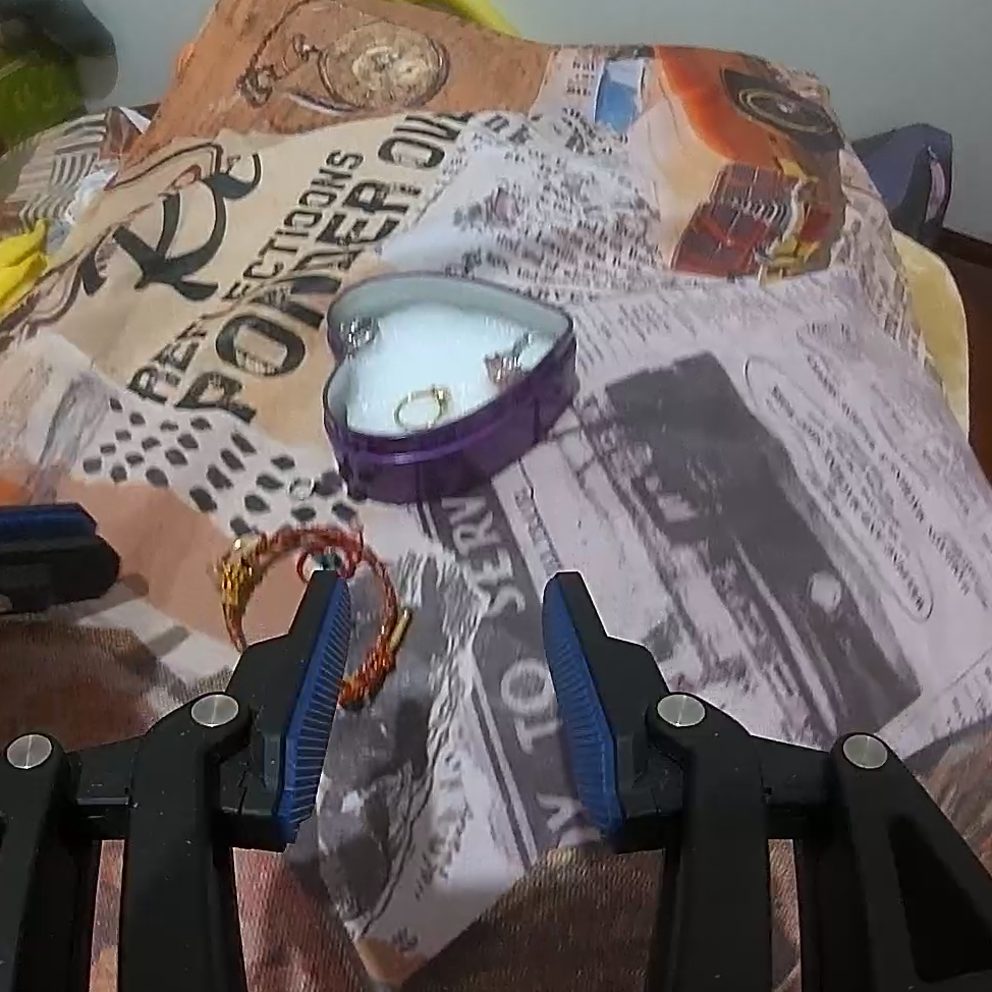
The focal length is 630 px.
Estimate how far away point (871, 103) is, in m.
1.048
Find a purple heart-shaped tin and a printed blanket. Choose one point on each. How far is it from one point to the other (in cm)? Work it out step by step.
Purple heart-shaped tin: at (459, 457), depth ≈ 21.2 cm
Printed blanket: at (765, 427), depth ≈ 22.5 cm
Gap across the image ≈ 12.2 cm
Depth gap = 22.5 - 21.2 = 1.3 cm
Distance = √(gap across the image² + depth gap²) = √(12.2² + 1.3²) = 12.3 cm
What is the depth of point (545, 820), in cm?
13.9
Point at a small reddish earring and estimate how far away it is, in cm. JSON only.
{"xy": [505, 368], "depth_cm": 22.7}
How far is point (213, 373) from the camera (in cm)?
27.0
